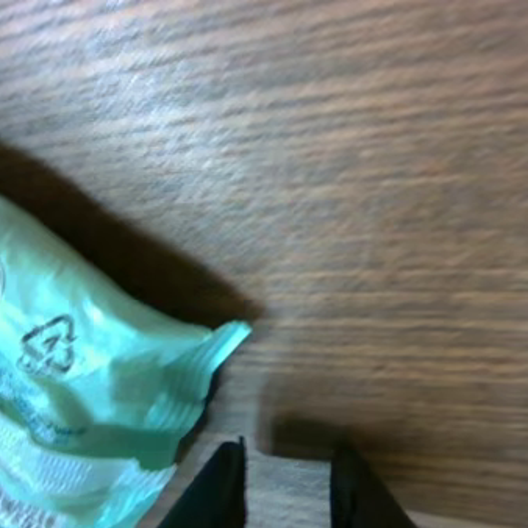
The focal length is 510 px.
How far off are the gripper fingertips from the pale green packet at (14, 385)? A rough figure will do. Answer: The gap is 2 inches.
